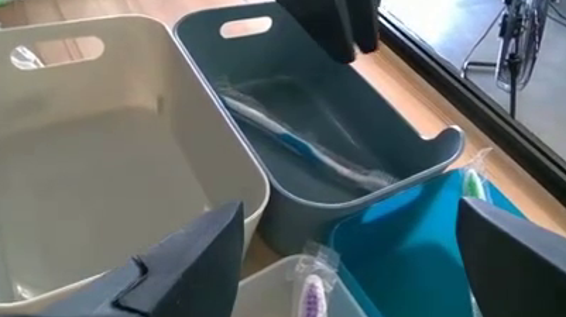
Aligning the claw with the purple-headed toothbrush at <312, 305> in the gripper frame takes 1.2 cm left and 9.0 cm down.
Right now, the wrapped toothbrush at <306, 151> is 25.4 cm from the gripper tips.
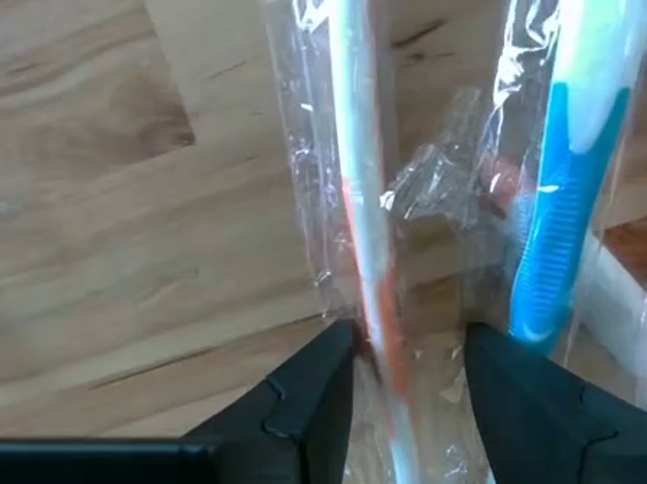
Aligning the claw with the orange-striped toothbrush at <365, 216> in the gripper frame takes 1.0 cm left and 3.1 cm up.
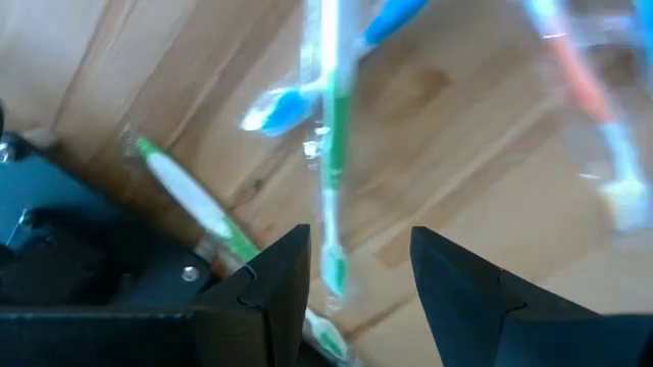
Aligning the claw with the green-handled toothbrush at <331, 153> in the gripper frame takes 0.9 cm left and 1.4 cm up.
